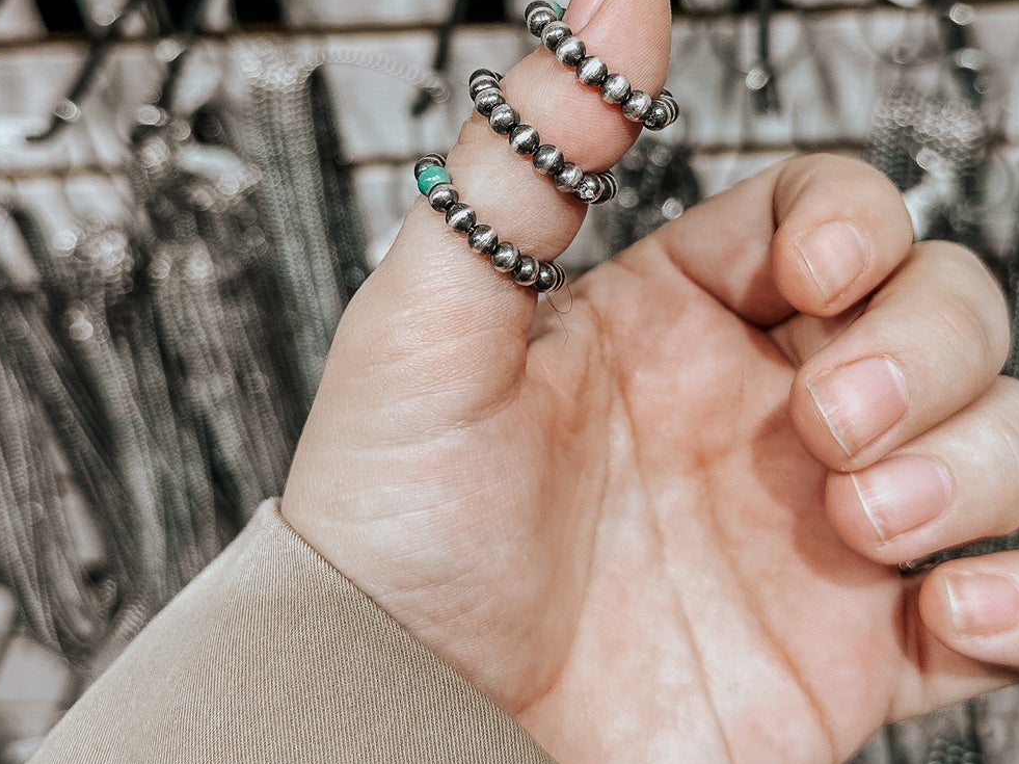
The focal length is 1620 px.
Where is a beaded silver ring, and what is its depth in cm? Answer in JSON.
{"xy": [535, 145], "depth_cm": 20.1}
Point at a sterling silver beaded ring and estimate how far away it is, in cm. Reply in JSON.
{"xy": [597, 69], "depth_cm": 19.7}
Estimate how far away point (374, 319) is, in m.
0.222
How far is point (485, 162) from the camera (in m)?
0.205
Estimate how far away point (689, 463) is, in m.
0.269
